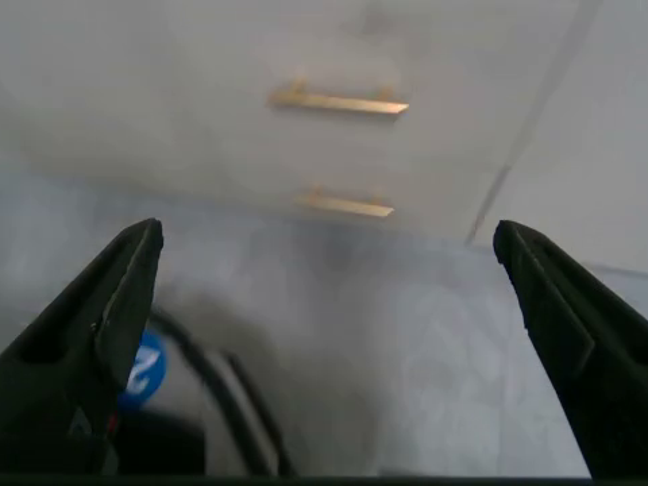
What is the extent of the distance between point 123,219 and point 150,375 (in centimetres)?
41.6

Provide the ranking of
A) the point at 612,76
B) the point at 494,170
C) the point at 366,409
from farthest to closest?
the point at 366,409 → the point at 494,170 → the point at 612,76

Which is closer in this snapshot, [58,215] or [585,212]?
[585,212]

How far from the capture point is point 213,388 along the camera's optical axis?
0.539 metres

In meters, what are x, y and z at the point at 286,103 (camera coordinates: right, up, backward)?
(-0.044, 0.163, -0.514)

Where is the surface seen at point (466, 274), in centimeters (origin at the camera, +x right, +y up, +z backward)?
(25.4, -5.7, -80.9)

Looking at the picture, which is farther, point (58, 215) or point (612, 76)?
point (58, 215)

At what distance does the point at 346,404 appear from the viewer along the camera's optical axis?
0.762m

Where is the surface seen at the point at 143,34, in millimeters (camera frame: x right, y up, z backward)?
(-189, 219, -452)

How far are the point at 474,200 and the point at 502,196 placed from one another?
0.038 m

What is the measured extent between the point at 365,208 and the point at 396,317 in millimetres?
231

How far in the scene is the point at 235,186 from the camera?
731 mm

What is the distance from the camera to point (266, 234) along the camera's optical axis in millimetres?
855

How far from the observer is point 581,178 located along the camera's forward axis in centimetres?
54.8

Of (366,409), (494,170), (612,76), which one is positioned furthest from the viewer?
(366,409)

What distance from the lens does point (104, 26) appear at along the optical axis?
449 mm

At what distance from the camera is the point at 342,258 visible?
844 millimetres

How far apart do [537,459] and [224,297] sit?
1.930ft

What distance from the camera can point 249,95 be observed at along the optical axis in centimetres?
51.0

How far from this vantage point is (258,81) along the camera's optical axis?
488mm

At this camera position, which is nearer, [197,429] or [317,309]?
[197,429]

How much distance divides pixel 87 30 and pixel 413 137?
38.2cm

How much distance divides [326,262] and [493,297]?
0.304 meters
